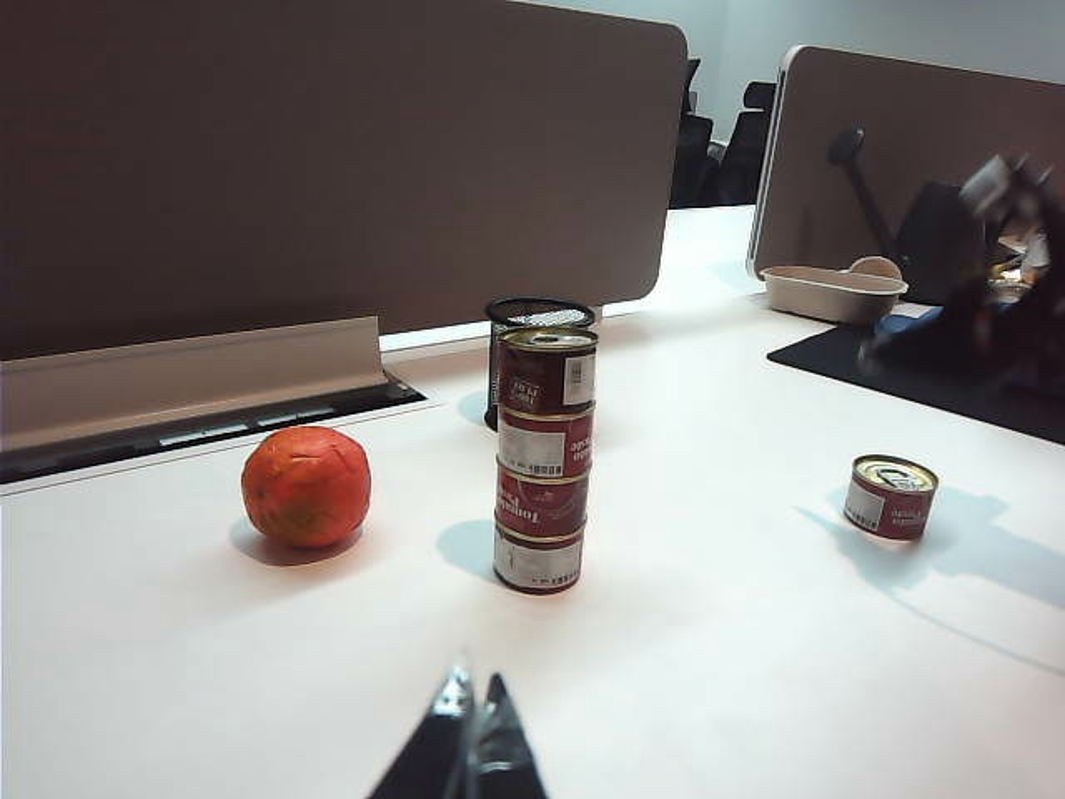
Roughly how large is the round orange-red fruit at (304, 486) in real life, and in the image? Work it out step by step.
Real size ≈ 7.0 cm
Endpoints: (242, 486), (370, 486)
Size in pixels = 370 − 242 = 128 px
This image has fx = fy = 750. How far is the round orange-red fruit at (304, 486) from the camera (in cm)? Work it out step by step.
Depth = focal length × real size / size in pixels = 750 × 7.0 / 128 = 41.0 cm
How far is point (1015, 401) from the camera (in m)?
0.764
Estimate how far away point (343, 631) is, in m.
0.386
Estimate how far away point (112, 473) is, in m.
0.526
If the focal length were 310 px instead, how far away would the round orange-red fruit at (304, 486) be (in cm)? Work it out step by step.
Depth = focal length × real size / size in pixels = 310 × 7.0 / 128 = 17.0 cm
